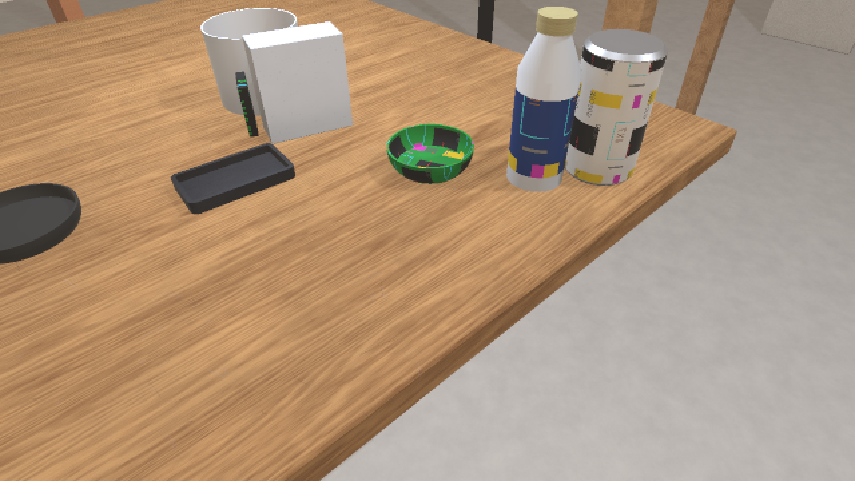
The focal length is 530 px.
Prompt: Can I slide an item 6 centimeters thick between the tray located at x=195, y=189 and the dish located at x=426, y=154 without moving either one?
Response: yep

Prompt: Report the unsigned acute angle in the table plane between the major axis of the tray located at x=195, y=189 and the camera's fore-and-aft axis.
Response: approx. 53°

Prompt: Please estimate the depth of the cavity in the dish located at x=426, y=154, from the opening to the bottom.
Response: approx. 2 centimeters

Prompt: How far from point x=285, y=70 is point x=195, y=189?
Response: approx. 14 centimeters

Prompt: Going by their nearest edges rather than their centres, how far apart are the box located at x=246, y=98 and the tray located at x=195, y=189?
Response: approx. 4 centimeters

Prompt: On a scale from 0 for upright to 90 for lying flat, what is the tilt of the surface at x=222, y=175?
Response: approx. 89°

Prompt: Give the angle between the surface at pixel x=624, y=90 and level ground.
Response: approx. 90°

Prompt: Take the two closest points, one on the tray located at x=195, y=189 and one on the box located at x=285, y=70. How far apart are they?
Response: approx. 2 centimeters

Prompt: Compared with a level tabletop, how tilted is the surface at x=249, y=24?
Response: approx. 90°

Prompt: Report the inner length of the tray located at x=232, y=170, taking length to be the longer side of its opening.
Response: approx. 9 centimeters

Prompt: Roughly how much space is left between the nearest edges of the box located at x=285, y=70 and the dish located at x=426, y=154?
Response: approx. 8 centimeters

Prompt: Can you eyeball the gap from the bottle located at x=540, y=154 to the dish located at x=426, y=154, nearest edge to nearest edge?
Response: approx. 3 centimeters

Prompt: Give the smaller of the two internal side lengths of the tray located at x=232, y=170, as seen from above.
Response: approx. 5 centimeters

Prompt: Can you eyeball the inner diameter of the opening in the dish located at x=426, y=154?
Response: approx. 8 centimeters

